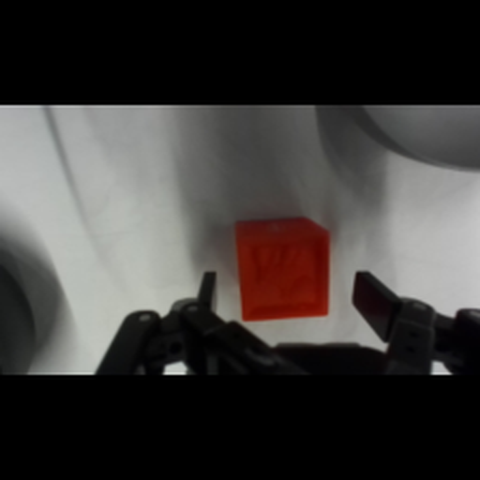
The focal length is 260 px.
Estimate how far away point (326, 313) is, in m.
0.161
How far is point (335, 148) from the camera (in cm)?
18.5
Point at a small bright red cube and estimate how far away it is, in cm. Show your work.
Position in the image: (283, 266)
Edges: (240, 272), (328, 266)
Apparent size = √((328 − 240)² + (272 − 266)²) = 88 px
Physical size ≈ 5.2 cm
Depth = focal length × physical size / apparent size = 260 × 5.2 / 88 = 15.4 cm
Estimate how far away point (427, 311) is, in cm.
10.5
